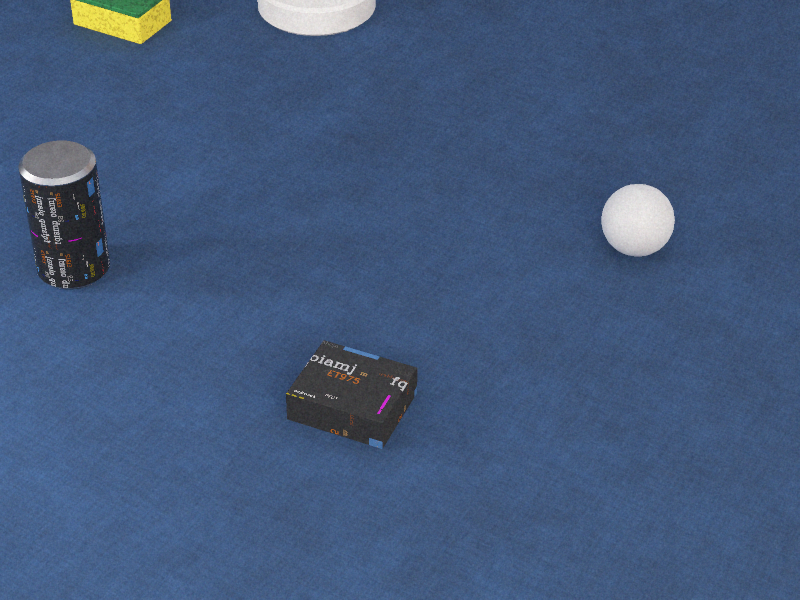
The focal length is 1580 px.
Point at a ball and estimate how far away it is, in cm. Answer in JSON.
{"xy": [638, 220], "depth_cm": 141.9}
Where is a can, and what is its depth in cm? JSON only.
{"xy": [65, 214], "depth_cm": 136.3}
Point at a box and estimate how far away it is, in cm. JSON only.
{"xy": [352, 394], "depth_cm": 127.4}
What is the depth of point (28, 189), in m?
1.35
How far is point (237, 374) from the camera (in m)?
1.34
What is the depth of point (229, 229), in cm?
149.1
